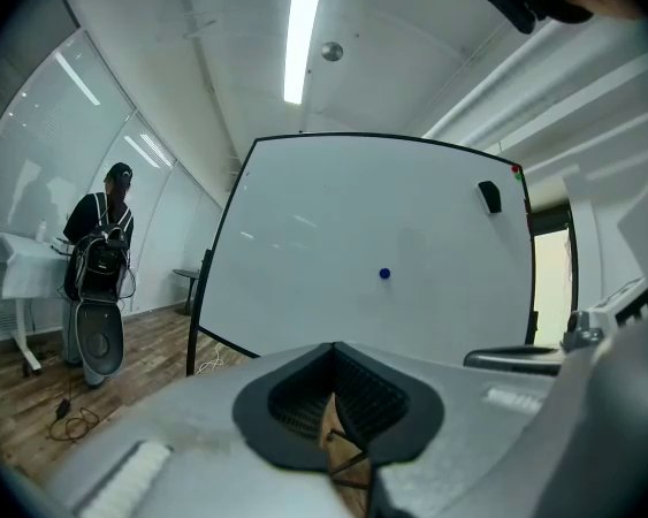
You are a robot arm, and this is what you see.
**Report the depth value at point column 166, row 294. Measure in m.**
2.43

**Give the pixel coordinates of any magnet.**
column 385, row 275

